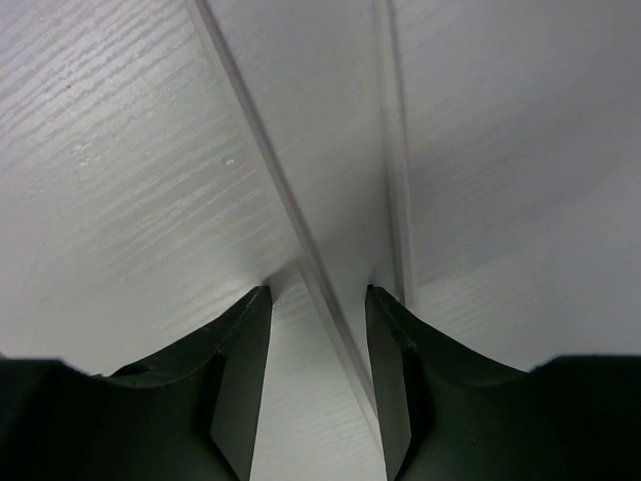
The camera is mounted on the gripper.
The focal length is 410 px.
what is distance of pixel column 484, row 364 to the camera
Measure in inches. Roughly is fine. 3
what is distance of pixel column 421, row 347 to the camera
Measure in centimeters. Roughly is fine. 9
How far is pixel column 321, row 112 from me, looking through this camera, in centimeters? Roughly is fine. 12
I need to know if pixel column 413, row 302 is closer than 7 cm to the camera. nope
